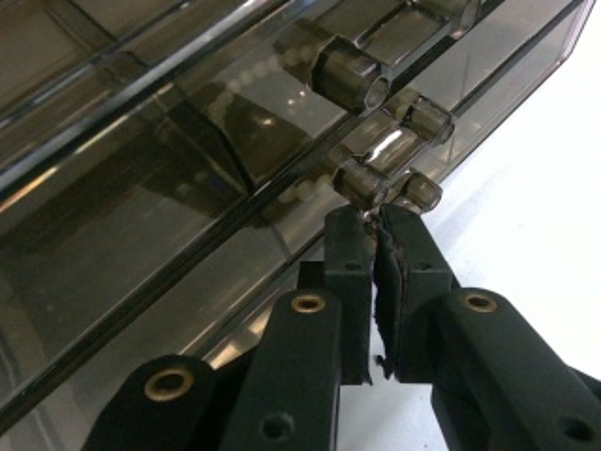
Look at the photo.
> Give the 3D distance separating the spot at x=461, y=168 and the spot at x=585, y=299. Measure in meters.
The Euclidean distance from the spot at x=461, y=168 to the spot at x=585, y=299 measures 0.063 m.
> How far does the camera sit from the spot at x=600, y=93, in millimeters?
Seen from the camera, the spot at x=600, y=93 lies at a depth of 159 mm.
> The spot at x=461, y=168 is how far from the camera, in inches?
The spot at x=461, y=168 appears at a camera distance of 6.1 in.
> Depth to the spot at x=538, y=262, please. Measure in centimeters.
Measured from the camera, the spot at x=538, y=262 is 13.4 cm away.
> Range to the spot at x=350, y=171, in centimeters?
The spot at x=350, y=171 sits 8.7 cm from the camera.
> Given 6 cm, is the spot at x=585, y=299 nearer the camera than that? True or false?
false
